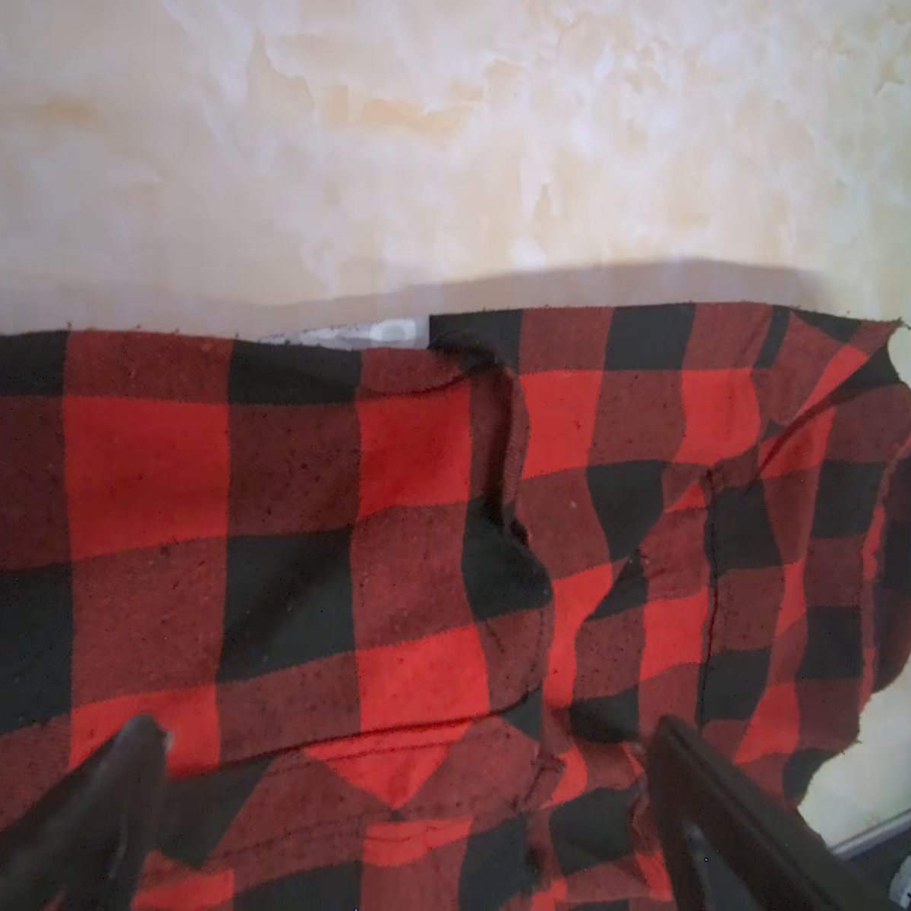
Operator: Tell me which way, left or right, the TCP should go for the cloth @ (x=291, y=536). Answer in a sentence.
Robot: To grasp the cloth @ (x=291, y=536), the jaws have to slide left.
Operator: Distance the end effector must still advance to draw level with the cloth @ (x=291, y=536)? No need to be exact. Answer in a sentence.
Robot: In the pointing direction, the distance still to close between the jaws and the cloth @ (x=291, y=536) is 66 mm.
